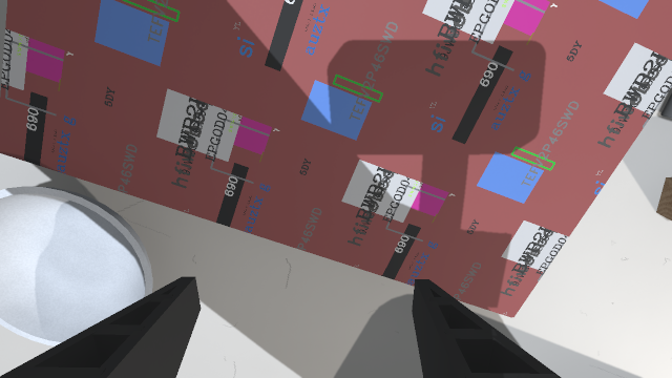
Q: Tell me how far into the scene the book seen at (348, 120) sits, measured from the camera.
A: 15.1 cm
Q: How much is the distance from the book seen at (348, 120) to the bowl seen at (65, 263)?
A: 15.1 cm
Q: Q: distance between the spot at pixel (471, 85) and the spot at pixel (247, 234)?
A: 11.9 cm
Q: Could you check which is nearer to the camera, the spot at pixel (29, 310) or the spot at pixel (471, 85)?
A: The spot at pixel (471, 85)
